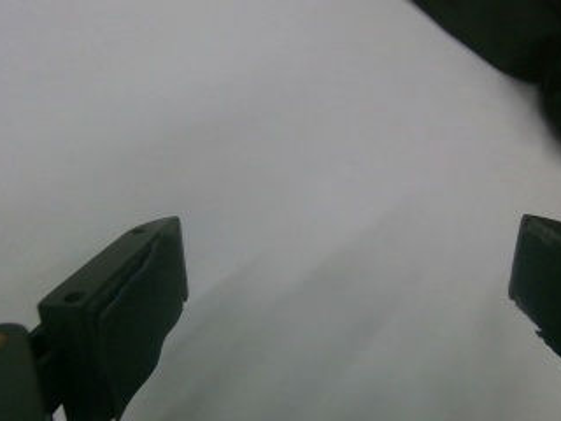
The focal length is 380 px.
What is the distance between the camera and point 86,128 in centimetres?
15.5

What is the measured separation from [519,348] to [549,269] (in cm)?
6.2

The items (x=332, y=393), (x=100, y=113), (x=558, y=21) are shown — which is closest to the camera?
(x=332, y=393)

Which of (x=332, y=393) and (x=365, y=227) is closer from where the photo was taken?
(x=332, y=393)

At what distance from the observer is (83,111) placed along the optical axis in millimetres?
159

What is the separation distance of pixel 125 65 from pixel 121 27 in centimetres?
2.8

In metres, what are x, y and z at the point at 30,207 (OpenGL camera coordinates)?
(-0.085, 0.001, -0.135)

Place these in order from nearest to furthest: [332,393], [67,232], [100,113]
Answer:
1. [332,393]
2. [67,232]
3. [100,113]

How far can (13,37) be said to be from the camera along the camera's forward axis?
0.18 meters

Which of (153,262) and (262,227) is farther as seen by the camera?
(262,227)

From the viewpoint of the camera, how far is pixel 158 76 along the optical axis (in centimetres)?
17.4

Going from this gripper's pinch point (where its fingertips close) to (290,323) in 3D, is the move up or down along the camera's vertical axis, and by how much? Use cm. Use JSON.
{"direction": "down", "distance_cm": 3.0}

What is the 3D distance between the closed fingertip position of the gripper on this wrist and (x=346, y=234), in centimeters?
2.9

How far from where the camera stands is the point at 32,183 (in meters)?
0.14

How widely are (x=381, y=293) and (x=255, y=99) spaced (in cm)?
10.1

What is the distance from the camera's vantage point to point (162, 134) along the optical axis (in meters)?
0.16

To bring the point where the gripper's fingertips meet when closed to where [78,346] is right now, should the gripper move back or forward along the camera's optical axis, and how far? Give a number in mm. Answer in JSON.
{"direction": "back", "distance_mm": 50}

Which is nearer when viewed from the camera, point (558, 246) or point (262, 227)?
point (558, 246)

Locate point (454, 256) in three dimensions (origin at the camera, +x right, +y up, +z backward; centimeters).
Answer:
(6.6, -1.8, -13.8)

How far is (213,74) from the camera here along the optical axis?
178mm

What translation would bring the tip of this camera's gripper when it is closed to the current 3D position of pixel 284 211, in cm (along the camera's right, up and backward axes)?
(-1.7, 0.6, -3.1)

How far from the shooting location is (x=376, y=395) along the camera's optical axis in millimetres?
112

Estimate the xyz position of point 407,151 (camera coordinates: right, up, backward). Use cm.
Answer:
(5.6, 2.6, -16.4)

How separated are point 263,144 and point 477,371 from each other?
11.4 centimetres

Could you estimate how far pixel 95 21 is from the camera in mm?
189

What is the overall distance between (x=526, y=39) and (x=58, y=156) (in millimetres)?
232

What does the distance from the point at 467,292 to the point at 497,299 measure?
1.1 cm
